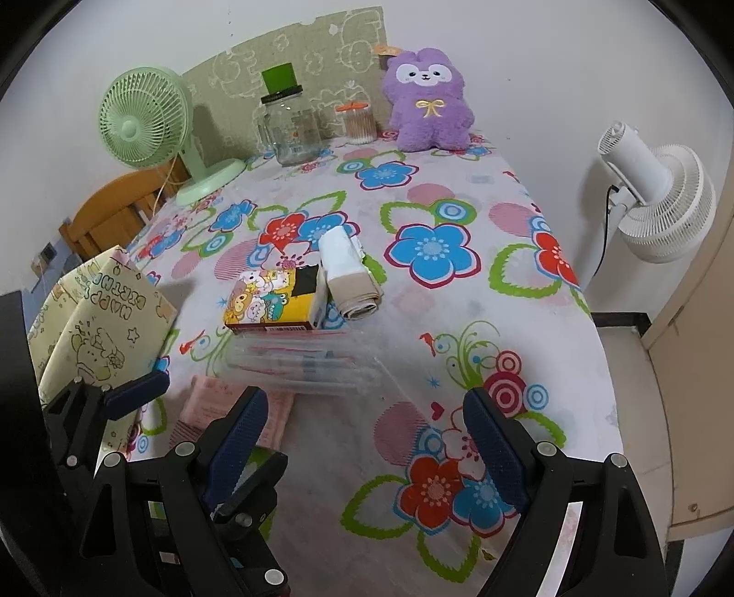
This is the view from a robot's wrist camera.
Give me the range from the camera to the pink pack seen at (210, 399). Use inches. Around 7in.
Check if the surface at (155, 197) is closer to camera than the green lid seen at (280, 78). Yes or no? No.
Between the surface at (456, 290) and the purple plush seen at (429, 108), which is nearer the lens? Closer: the surface at (456, 290)
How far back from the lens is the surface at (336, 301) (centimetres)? Looks like 20cm.
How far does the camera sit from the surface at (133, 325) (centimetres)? 18cm from the camera.
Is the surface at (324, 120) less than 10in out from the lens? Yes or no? No.
